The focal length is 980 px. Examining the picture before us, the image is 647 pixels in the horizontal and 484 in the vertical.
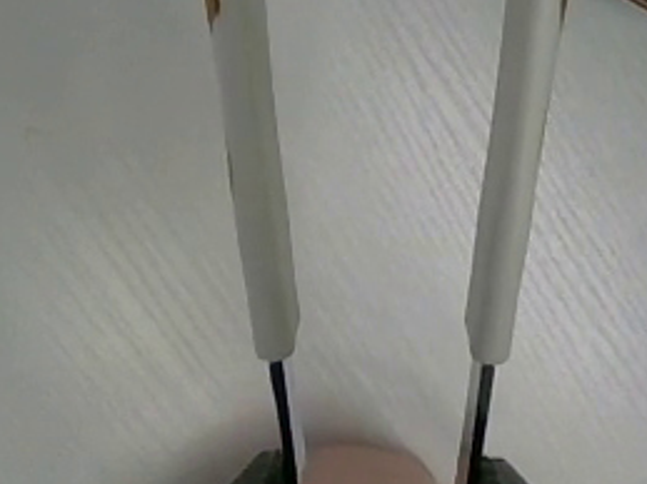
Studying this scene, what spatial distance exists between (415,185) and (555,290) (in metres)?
0.05

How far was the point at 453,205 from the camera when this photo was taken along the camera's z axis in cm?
28.0

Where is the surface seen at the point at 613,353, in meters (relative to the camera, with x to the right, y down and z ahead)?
(0.089, 0.034, 0.292)

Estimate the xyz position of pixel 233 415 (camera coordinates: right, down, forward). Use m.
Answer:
(-0.027, 0.053, 0.293)

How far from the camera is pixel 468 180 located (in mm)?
279

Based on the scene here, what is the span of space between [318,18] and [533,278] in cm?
9.6

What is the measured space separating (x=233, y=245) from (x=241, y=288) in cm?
1.3

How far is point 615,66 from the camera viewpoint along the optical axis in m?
0.27

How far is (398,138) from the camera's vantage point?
0.903 feet

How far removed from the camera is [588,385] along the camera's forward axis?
0.29 metres

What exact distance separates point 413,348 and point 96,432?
9.8 cm

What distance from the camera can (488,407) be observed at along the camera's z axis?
0.29m

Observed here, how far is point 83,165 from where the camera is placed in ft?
0.90

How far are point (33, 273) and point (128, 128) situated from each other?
5.0 centimetres

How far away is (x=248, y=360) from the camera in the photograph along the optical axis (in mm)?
289

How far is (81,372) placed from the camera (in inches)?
11.37

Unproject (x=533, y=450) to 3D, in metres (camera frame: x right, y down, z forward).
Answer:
(0.066, 0.066, 0.299)
